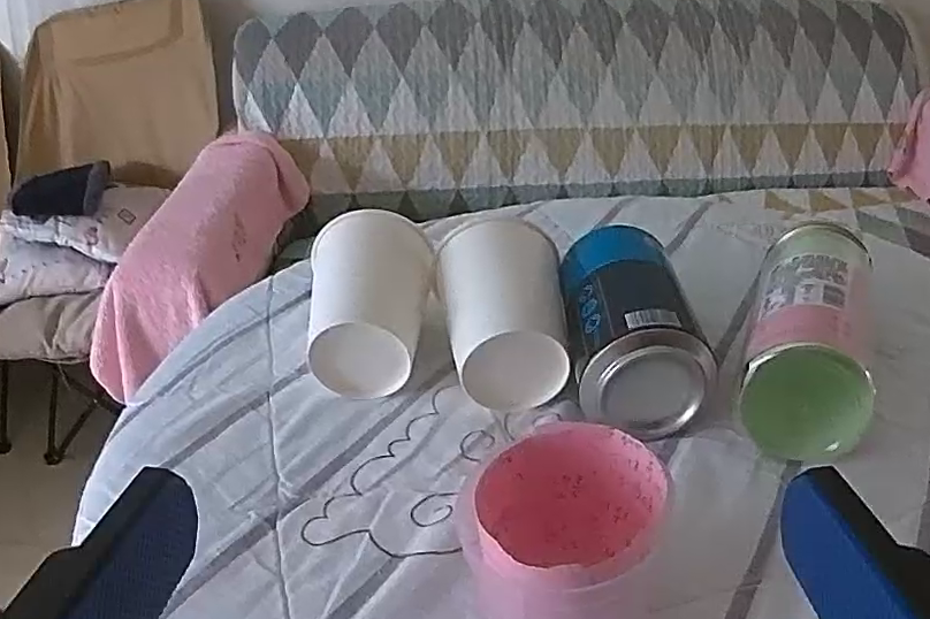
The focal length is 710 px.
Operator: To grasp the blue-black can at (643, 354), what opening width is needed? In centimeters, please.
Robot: approx. 5.6 cm
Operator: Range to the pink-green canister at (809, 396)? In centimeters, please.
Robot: approx. 27.5 cm
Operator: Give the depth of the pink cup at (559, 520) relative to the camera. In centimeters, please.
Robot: approx. 22.9 cm
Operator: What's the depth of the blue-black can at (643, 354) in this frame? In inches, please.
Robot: approx. 11.5 in
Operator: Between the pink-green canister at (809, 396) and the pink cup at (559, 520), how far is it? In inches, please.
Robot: approx. 5.0 in
